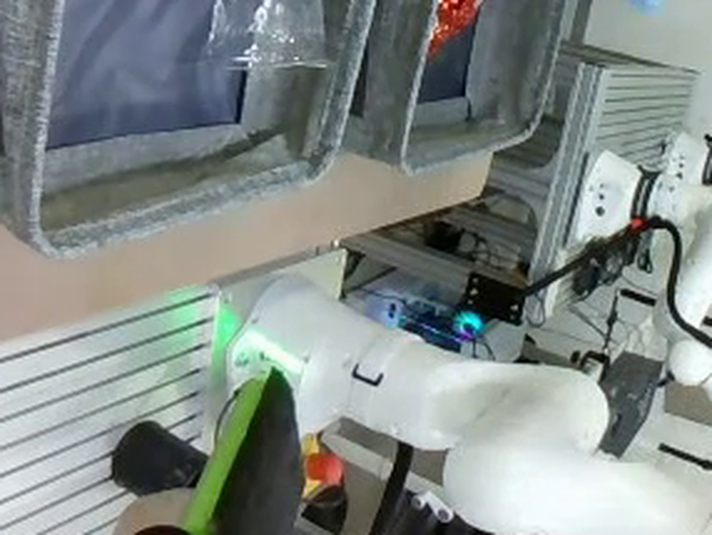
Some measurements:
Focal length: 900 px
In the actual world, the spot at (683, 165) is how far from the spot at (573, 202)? 0.59m
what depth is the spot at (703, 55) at 3.30m
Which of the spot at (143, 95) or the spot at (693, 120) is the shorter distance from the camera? The spot at (143, 95)
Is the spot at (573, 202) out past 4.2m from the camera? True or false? False
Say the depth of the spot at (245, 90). 0.66m
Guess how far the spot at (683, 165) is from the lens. 2.38m
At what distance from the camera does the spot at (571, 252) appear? 2.06m
